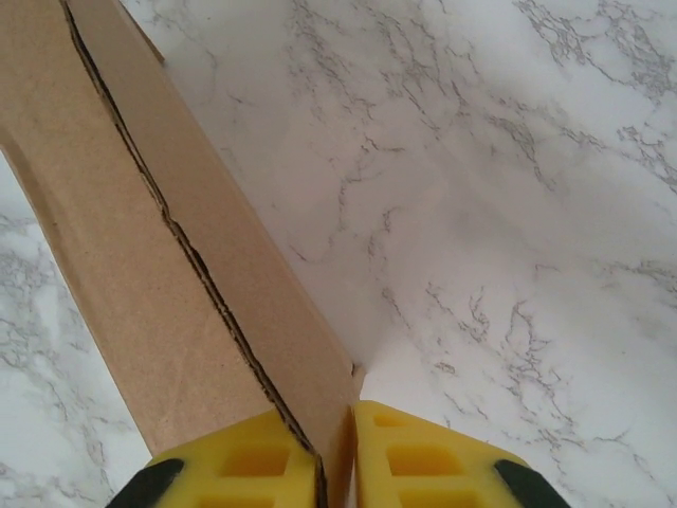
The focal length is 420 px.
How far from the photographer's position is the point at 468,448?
0.222ft

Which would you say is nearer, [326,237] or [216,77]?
[326,237]

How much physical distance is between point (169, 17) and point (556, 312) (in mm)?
360

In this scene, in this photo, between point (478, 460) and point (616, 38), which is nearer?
point (478, 460)

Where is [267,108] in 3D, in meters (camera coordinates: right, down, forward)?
(-0.052, -0.109, 0.305)

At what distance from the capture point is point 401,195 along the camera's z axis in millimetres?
282

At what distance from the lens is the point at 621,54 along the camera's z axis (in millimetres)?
279

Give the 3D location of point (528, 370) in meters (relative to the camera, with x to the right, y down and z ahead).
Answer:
(0.116, 0.069, 0.253)

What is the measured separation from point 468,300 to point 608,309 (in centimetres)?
8.4

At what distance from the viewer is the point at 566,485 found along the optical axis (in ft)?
0.786

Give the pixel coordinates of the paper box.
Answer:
[138, 243]

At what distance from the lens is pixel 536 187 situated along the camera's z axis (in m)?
0.271

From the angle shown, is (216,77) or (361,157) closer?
(361,157)

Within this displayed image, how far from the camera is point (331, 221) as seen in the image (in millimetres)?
284

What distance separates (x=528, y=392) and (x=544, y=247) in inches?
3.57

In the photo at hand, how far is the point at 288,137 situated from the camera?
0.982 ft

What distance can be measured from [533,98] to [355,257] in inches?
6.40

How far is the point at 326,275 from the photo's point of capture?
0.278m
